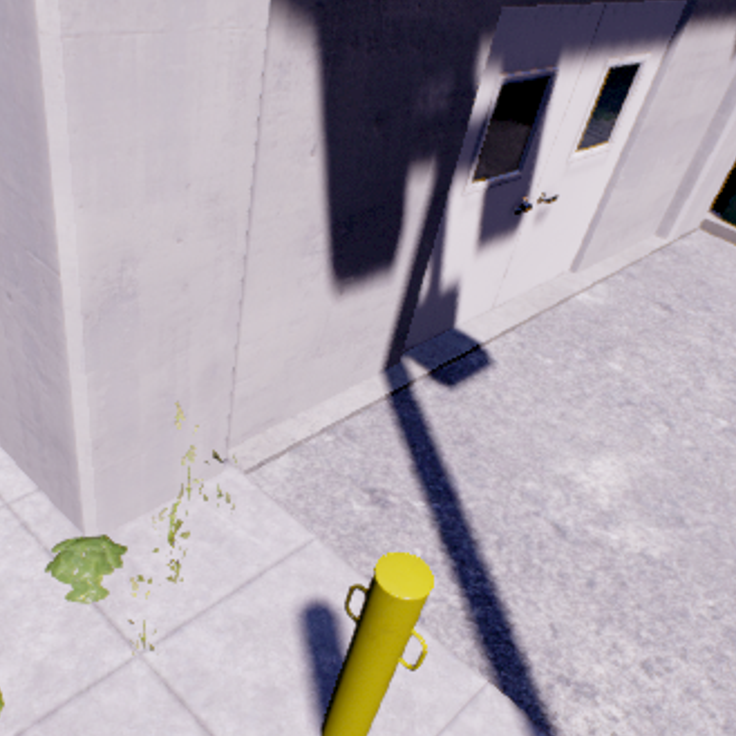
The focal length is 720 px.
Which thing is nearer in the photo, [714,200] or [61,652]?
[61,652]

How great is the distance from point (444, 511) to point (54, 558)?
2448mm

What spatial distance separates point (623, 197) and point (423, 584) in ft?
21.1

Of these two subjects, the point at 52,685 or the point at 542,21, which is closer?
the point at 52,685

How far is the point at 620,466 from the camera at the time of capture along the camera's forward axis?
5.52 m

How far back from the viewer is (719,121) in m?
8.70

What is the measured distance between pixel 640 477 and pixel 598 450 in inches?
14.3

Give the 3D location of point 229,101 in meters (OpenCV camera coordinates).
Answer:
(-0.58, -1.05, 3.07)

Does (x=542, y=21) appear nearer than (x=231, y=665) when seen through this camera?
No

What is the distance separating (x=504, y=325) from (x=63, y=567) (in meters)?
4.61

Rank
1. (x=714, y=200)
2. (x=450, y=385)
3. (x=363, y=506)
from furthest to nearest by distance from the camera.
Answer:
(x=714, y=200)
(x=450, y=385)
(x=363, y=506)

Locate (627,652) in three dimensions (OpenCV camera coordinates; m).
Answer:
(1.50, 1.66, 4.07)

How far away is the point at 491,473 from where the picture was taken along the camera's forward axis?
514cm

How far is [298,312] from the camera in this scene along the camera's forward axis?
4528 mm

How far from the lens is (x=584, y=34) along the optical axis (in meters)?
5.70

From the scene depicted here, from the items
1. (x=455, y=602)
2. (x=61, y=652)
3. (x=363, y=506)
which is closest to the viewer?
(x=61, y=652)

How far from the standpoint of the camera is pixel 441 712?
332 centimetres

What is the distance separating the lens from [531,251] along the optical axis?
7.03m

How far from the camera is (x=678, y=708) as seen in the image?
3.82 meters

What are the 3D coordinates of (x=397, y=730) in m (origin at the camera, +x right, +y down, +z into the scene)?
(0.14, 1.73, 3.19)

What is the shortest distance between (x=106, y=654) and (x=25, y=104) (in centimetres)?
236

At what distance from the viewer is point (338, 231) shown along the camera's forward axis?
4440 mm

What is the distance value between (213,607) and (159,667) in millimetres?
439
